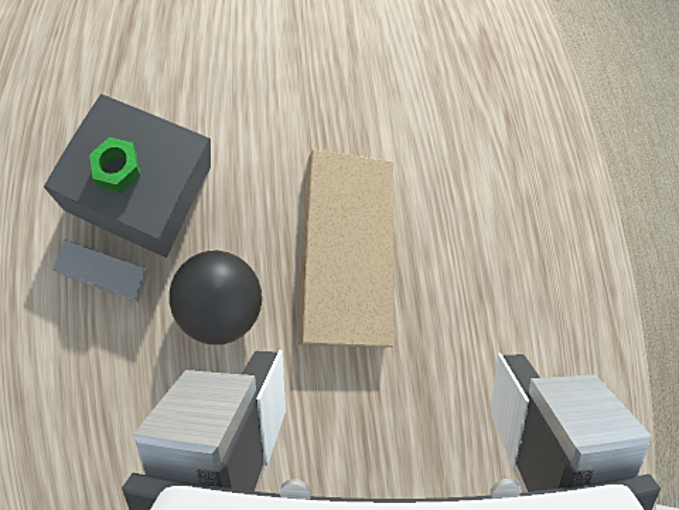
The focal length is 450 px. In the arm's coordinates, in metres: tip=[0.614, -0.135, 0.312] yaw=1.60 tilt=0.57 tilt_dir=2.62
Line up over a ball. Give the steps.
Ball: pixel (215, 298)
Spot straight below the gripper: (280, 374)
Gap right in the image ≈ -0.053 m
Gap up in the image ≈ 0.046 m
Image right, in the arm's axes = (cos(yaw), sin(yaw)) = (cos(1.60), sin(1.60)) = (-0.029, 1.000)
Image up, in the arm's axes = (-sin(yaw), cos(yaw)) = (-1.000, -0.029)
Move = gap right × image right + gap up × image up = -0.053 × (-0.029, 1.000) + 0.046 × (-1.000, -0.029) = (-0.044, -0.054) m
Goal = tip + move = (0.614, -0.135) + (-0.044, -0.054) = (0.570, -0.189) m
Length of the move = √((-0.044)² + (-0.054)²) = 0.070 m
Already lined up (within 0.02 m)? 0.070 ≥ 0.02, so no
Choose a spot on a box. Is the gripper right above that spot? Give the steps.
Box: pixel (347, 252)
Spot straight below the gripper: (280, 374)
Gap right in the image ≈ 0.044 m
Gap up in the image ≈ 0.097 m
Image right, in the arm's axes = (cos(yaw), sin(yaw)) = (cos(1.60), sin(1.60)) = (-0.029, 1.000)
Image up, in the arm's axes = (-sin(yaw), cos(yaw)) = (-1.000, -0.029)
Move = gap right × image right + gap up × image up = 0.044 × (-0.029, 1.000) + 0.097 × (-1.000, -0.029) = (-0.098, 0.041) m
Goal = tip + move = (0.614, -0.135) + (-0.098, 0.041) = (0.516, -0.094) m
Length of the move = √((-0.098)² + 0.041²) = 0.106 m
Lined up (within 0.02 m)? 0.106 ≥ 0.02, so no
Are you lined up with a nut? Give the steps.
Nut: pixel (109, 155)
Spot straight below the gripper: (280, 374)
Gap right in the image ≈ -0.143 m
Gap up in the image ≈ 0.138 m
Image right, in the arm's axes = (cos(yaw), sin(yaw)) = (cos(1.60), sin(1.60)) = (-0.029, 1.000)
Image up, in the arm's axes = (-sin(yaw), cos(yaw)) = (-1.000, -0.029)
Move = gap right × image right + gap up × image up = -0.143 × (-0.029, 1.000) + 0.138 × (-1.000, -0.029) = (-0.134, -0.147) m
Goal = tip + move = (0.614, -0.135) + (-0.134, -0.147) = (0.480, -0.282) m
Length of the move = √((-0.134)² + (-0.147)²) = 0.199 m
Lined up (within 0.02 m)? 0.199 ≥ 0.02, so no
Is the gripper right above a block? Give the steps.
Block: pixel (101, 271)
Spot straight below the gripper: (280, 374)
Gap right in the image ≈ -0.145 m
Gap up in the image ≈ 0.063 m
Image right, in the arm's axes = (cos(yaw), sin(yaw)) = (cos(1.60), sin(1.60)) = (-0.029, 1.000)
Image up, in the arm's axes = (-sin(yaw), cos(yaw)) = (-1.000, -0.029)
Move = gap right × image right + gap up × image up = -0.145 × (-0.029, 1.000) + 0.063 × (-1.000, -0.029) = (-0.059, -0.147) m
Goal = tip + move = (0.614, -0.135) + (-0.059, -0.147) = (0.555, -0.282) m
Length of the move = √((-0.059)² + (-0.147)²) = 0.158 m
Lined up (within 0.02 m)? 0.158 ≥ 0.02, so no
